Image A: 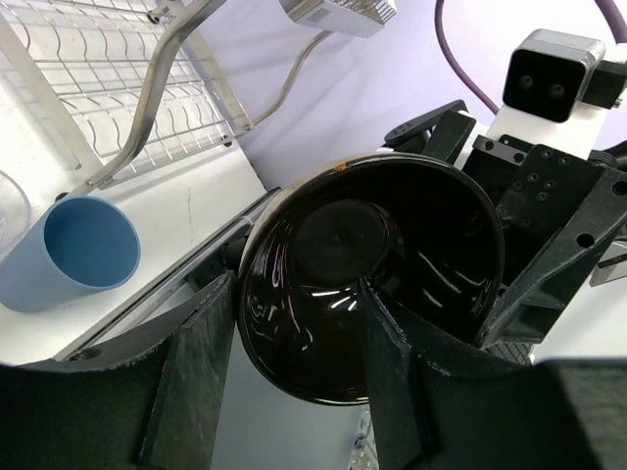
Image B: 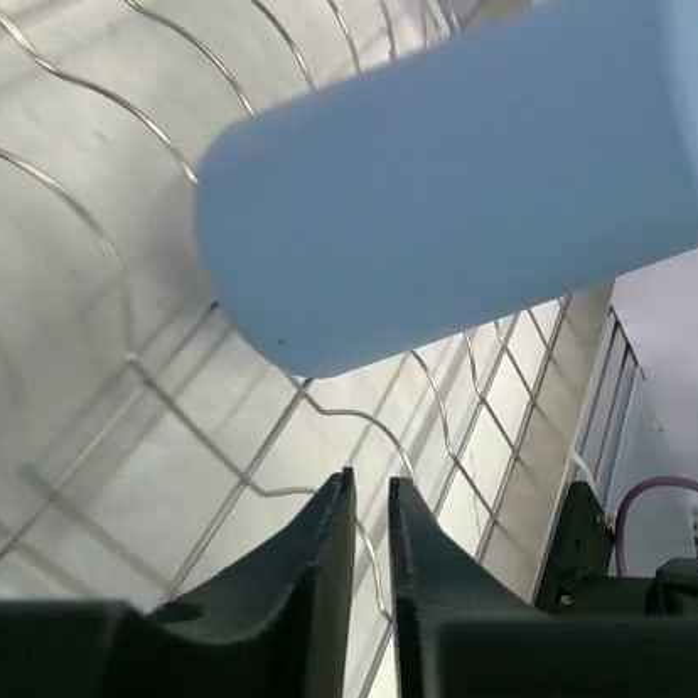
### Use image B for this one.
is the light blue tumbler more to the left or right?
Right.

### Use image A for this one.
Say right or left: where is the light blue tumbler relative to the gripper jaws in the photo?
Left.

